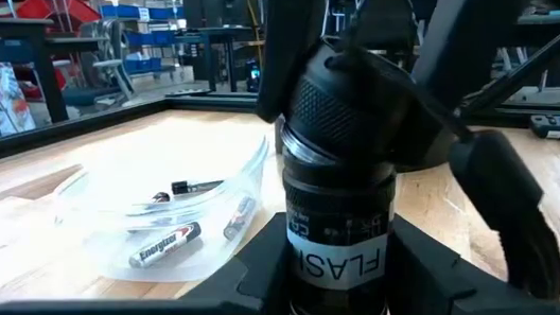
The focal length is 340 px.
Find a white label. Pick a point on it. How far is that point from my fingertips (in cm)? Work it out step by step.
Where the fingertips would meet: pixel (336, 228), depth ≈ 11.0 cm
White label: pixel (335, 268), depth ≈ 8.2 cm
Ahead = object depth − fingertip depth = 8.2 − 11.0 = -2.8 cm
Right of the fingertips ≈ -0.3 cm
Down from the fingertips ≈ 0.5 cm
Distance = √(ahead² + right² + down²) = √((-2.8)² + (-0.3)² + 0.5²) = 2.9 cm
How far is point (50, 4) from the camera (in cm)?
299.4
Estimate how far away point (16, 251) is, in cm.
20.4
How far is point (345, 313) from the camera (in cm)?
8.6
